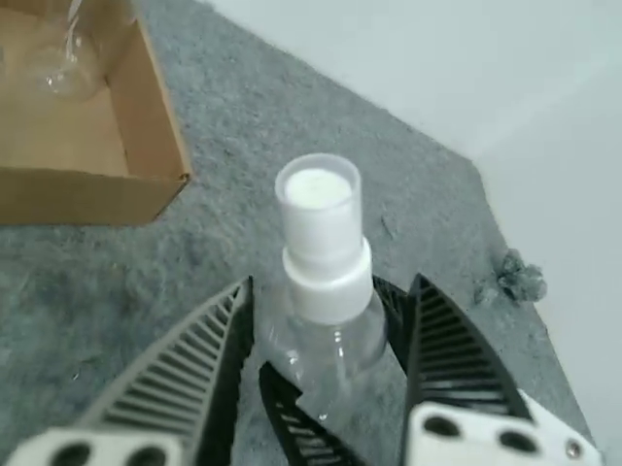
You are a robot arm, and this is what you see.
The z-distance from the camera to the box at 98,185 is 212 millimetres.
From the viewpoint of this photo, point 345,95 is 506 millimetres away.
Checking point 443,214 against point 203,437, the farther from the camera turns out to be point 443,214.
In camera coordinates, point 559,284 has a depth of 591 millimetres.
